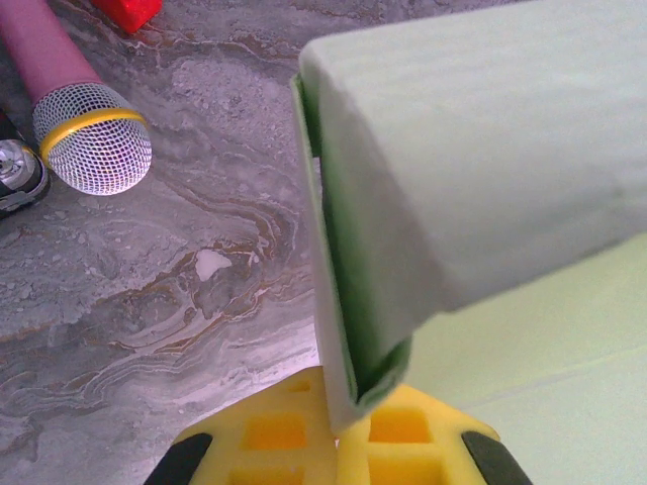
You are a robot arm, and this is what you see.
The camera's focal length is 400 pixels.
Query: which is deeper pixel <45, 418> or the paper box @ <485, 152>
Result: pixel <45, 418>
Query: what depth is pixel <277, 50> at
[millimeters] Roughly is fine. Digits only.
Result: 280
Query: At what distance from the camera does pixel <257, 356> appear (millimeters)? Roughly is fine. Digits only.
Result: 256
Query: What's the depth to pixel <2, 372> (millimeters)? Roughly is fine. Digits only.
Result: 202
